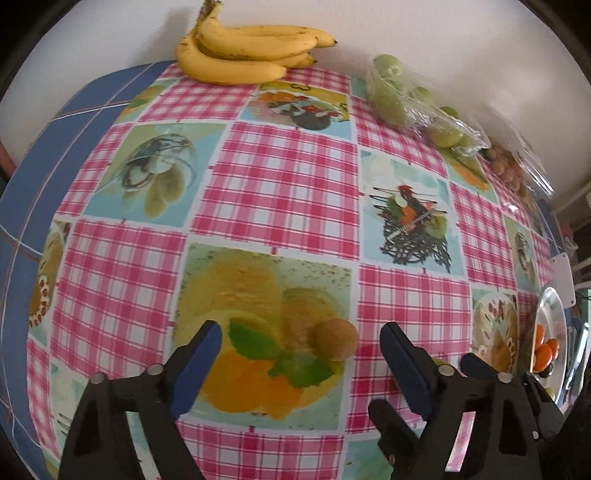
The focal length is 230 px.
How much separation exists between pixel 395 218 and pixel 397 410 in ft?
0.51

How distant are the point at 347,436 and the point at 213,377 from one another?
3.83 inches

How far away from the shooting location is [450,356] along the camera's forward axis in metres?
0.15

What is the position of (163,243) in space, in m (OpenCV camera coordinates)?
(-0.095, -0.012, 0.138)

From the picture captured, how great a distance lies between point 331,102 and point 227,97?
12.6 centimetres

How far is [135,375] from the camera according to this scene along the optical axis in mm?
105

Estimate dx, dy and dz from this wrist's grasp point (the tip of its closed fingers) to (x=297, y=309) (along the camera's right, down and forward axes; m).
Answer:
(-0.001, -0.003, 0.011)

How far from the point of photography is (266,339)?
0.434 ft

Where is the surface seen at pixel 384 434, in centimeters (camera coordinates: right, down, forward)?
(4.2, 8.5, 8.1)

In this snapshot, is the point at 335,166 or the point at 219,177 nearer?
the point at 219,177

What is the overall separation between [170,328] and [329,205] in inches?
5.68

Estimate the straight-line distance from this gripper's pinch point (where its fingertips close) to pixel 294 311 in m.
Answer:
0.01

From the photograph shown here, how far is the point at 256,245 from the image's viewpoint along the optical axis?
15.0 centimetres

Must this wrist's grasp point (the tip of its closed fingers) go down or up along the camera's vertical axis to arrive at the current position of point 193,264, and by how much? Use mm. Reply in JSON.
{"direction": "up", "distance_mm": 32}

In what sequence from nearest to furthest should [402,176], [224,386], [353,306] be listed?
[224,386] → [353,306] → [402,176]

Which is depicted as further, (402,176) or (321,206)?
(402,176)

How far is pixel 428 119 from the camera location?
19.7 cm

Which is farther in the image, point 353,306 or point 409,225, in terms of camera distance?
point 409,225

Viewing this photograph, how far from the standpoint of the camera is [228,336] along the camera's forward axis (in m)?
0.13

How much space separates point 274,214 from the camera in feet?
0.53

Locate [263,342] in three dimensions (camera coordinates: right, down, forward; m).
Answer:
(-0.022, 0.050, 0.131)

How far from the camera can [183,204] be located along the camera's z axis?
15.0cm

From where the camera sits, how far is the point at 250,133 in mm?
183

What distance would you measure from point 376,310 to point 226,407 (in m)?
0.12

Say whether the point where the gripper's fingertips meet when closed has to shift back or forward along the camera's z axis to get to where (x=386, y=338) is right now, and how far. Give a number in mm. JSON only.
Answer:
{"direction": "back", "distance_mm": 34}

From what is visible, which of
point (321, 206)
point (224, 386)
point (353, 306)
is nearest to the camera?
point (224, 386)

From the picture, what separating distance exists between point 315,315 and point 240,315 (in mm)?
47
